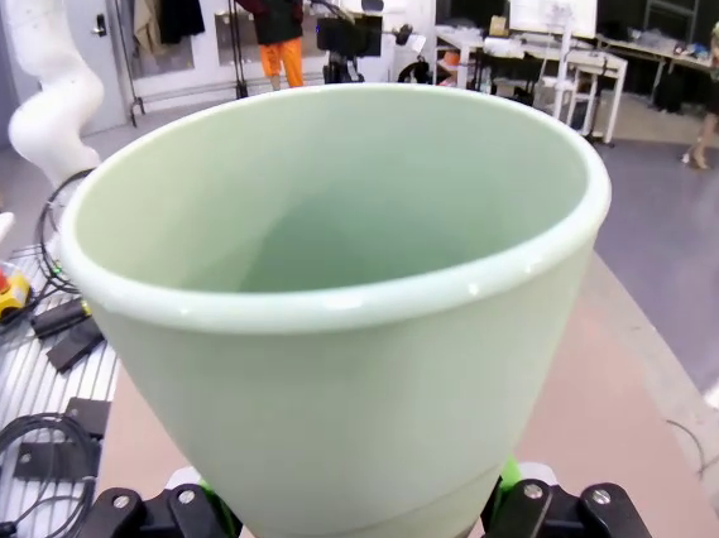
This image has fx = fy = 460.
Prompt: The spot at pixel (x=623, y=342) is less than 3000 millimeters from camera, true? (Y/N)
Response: Y

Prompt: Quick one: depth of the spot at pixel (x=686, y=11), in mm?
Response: 3588 millimeters

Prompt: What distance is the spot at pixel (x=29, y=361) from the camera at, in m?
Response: 0.662 meters

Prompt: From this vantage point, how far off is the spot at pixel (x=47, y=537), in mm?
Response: 420 millimeters

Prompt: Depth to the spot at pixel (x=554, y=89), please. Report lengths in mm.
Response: 2865 millimeters

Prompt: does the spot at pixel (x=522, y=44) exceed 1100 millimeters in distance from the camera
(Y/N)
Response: Y

